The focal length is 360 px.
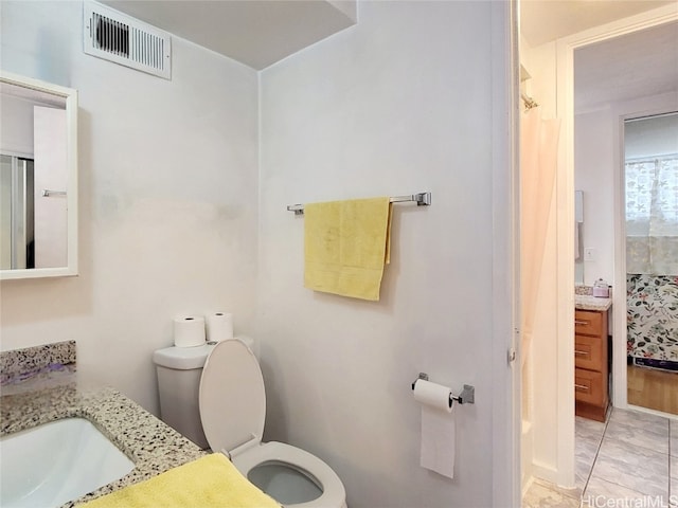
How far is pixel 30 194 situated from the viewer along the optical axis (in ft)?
3.94

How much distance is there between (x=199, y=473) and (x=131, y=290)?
0.97 m

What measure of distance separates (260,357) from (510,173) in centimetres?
149

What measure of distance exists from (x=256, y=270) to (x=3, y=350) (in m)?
1.03

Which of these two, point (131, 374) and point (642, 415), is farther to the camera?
point (642, 415)

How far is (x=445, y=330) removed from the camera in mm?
1284

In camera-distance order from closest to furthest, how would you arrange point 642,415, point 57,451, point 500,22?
point 57,451 < point 500,22 < point 642,415

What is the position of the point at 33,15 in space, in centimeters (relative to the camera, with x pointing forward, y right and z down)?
(123, -104, -82)

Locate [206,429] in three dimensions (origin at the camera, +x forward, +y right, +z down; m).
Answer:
(1.38, -0.51, 0.67)

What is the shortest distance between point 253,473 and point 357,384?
0.54 meters

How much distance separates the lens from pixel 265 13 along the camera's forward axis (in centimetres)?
146

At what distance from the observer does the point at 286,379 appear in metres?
1.82

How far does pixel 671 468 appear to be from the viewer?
2027 mm

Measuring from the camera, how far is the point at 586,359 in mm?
2639

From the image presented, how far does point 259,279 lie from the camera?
1.94 metres

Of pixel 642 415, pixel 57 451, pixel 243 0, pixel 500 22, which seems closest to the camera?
pixel 57 451

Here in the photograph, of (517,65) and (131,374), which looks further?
(131,374)

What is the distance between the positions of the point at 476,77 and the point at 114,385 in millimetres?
1762

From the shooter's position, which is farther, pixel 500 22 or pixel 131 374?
pixel 131 374

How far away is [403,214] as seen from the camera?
1387 millimetres

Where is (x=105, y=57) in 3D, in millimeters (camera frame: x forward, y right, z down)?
(1393, -902, -759)

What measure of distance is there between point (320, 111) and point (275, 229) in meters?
0.61

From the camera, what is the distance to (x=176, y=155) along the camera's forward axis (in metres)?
1.60
